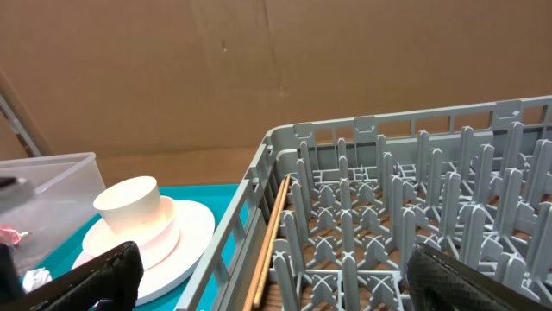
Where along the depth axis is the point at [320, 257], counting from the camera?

30.6 centimeters

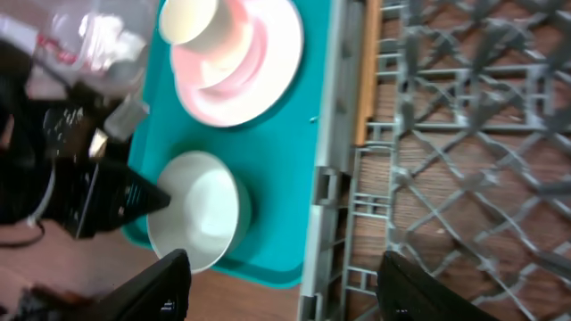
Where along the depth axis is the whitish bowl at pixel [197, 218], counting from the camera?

34.4 centimeters

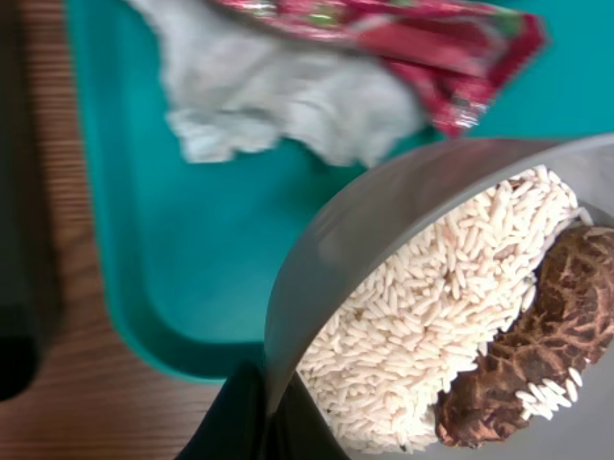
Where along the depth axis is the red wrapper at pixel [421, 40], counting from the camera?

18.5 centimeters

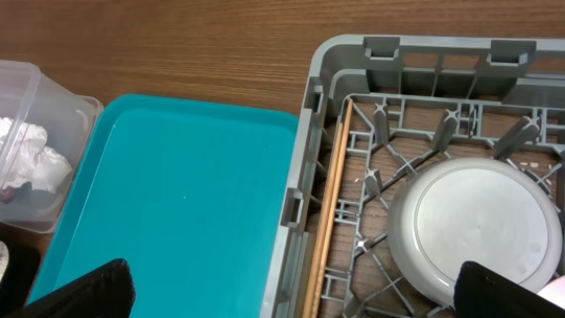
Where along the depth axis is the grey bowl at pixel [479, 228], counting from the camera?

21.8 centimeters

